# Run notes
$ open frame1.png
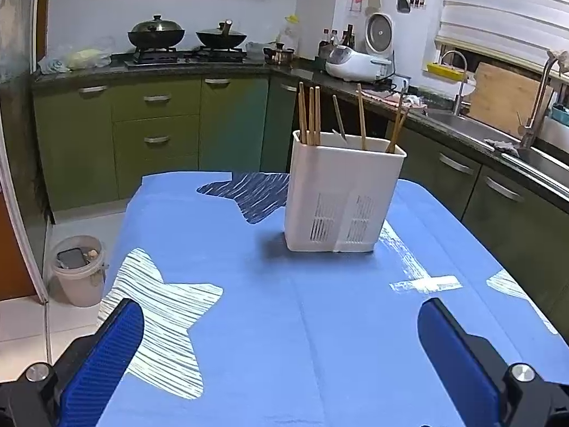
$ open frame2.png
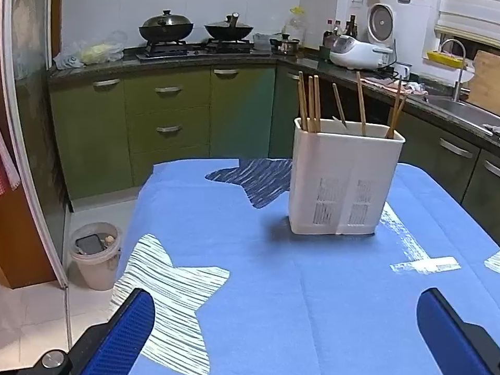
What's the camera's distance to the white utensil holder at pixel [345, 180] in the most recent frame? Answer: 42.0 cm
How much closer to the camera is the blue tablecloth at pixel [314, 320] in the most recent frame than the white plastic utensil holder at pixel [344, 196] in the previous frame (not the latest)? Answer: 8.9 cm
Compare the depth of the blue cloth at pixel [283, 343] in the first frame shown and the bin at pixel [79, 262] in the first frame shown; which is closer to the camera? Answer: the blue cloth
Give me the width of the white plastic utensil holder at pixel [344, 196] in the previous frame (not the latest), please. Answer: 14.2 cm
